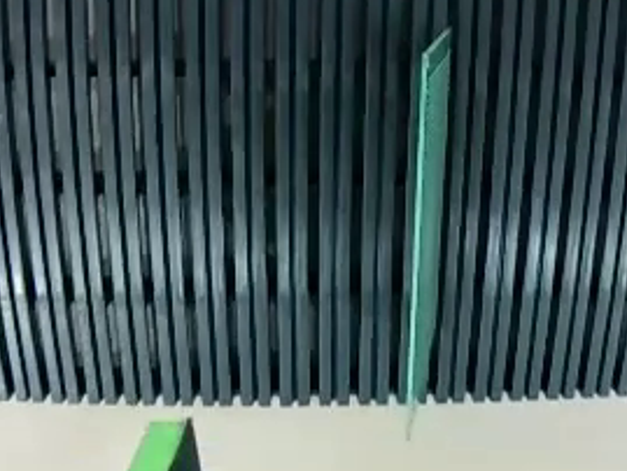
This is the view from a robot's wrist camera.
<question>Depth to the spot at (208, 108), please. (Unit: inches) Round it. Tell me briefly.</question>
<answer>Relative to the camera, the spot at (208, 108) sits at a depth of 11 in.</answer>
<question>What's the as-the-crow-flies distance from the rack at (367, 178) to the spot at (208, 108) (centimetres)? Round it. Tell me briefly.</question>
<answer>From the rack at (367, 178) to the spot at (208, 108) it is 6 cm.</answer>
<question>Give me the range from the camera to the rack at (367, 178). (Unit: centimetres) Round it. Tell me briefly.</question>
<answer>The z-distance from the camera to the rack at (367, 178) is 30 cm.</answer>
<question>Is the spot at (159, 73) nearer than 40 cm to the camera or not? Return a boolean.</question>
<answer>true</answer>
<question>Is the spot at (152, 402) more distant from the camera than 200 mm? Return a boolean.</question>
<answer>true</answer>
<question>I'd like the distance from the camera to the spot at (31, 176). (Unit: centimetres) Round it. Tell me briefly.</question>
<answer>The range from the camera to the spot at (31, 176) is 30 cm.</answer>
